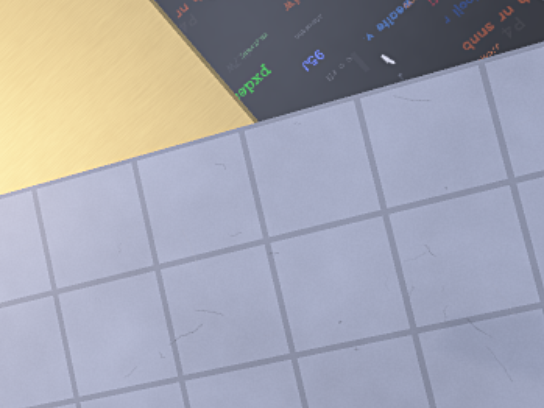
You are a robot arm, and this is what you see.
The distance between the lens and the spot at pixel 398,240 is 24cm.
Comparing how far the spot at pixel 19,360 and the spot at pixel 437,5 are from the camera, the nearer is the spot at pixel 19,360.
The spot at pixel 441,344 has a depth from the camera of 23cm.
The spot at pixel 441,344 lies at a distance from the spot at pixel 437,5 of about 78cm.
